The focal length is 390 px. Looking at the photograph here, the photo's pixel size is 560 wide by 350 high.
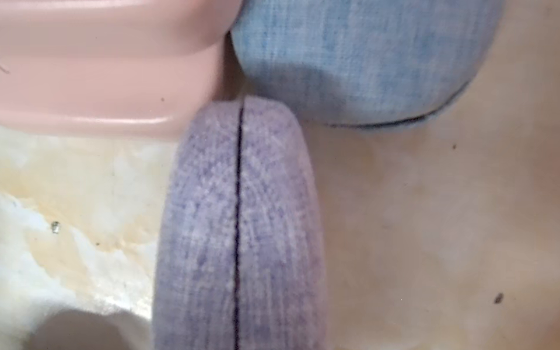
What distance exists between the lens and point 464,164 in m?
0.120

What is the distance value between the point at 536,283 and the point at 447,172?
4.0 cm

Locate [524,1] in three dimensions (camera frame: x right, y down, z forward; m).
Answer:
(0.065, -0.043, 0.118)

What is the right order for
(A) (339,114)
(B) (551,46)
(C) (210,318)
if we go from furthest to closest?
1. (B) (551,46)
2. (A) (339,114)
3. (C) (210,318)

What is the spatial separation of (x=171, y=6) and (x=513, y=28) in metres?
0.098

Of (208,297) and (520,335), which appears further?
(520,335)

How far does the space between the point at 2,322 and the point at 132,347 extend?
1.86 inches

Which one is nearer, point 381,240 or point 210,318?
point 210,318

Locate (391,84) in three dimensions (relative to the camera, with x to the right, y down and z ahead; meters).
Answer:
(0.024, -0.018, 0.092)

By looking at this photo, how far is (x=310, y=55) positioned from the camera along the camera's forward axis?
0.089 m

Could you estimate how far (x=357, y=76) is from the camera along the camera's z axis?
0.298 feet

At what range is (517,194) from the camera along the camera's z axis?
120 mm

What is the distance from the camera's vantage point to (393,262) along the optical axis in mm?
121

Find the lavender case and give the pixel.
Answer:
(233, 252)

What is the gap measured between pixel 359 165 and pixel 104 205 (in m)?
0.081

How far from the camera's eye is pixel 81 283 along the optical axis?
0.122 metres

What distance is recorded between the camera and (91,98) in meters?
0.091

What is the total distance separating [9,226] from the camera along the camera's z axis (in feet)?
0.402
